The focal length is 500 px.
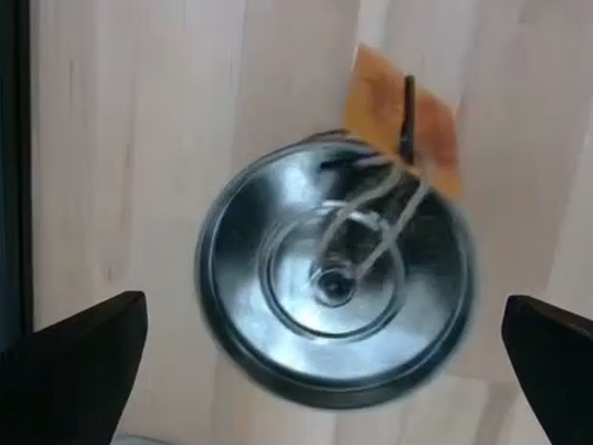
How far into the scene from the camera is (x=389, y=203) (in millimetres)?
122

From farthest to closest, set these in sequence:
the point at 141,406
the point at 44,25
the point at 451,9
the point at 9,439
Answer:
1. the point at 141,406
2. the point at 44,25
3. the point at 451,9
4. the point at 9,439

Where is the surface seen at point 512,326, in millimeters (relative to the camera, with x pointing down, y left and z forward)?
(22, -46, 106)

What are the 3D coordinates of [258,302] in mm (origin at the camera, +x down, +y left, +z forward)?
(22, 11, 137)

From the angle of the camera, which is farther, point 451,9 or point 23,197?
point 23,197

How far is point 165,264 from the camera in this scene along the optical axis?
0.760 feet

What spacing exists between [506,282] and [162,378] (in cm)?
16.9

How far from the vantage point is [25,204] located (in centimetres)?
23.0

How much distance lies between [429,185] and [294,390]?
68 millimetres

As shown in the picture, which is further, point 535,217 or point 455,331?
point 535,217

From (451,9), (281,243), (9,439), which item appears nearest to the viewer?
(9,439)

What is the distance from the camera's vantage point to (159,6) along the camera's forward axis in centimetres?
20.8

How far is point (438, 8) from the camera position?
7.67 inches

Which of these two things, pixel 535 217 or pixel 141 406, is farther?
pixel 141 406

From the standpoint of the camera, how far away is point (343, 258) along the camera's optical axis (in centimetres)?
12.9

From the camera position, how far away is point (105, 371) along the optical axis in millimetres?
86

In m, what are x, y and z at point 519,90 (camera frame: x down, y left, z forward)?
(-0.052, -0.087, 0.197)

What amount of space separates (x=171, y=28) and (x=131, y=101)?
0.036 m

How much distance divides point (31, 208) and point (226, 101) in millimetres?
111

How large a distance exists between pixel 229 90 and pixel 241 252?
0.103m

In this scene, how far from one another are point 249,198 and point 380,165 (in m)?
0.034

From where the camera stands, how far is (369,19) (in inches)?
7.82

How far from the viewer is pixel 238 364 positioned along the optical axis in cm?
13.8
